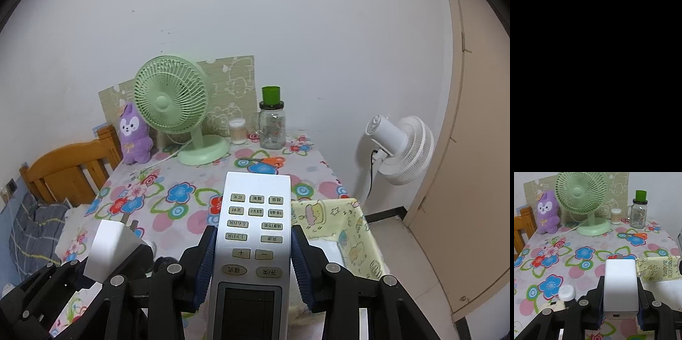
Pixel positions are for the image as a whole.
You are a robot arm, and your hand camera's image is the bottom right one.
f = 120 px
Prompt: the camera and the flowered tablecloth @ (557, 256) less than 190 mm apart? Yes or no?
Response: No.

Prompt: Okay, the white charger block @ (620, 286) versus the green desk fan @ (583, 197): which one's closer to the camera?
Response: The white charger block.

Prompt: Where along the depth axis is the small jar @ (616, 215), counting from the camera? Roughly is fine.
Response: 596 mm.

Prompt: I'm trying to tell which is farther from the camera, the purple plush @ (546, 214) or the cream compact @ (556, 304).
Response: The purple plush.

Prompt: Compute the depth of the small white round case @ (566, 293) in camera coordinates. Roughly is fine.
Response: 298 mm.

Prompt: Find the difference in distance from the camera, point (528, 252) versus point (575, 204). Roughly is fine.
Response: 69 mm.

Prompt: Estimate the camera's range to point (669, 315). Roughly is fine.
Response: 58 mm.

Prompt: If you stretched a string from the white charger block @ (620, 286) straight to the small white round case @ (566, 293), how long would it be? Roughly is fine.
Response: 243 mm.

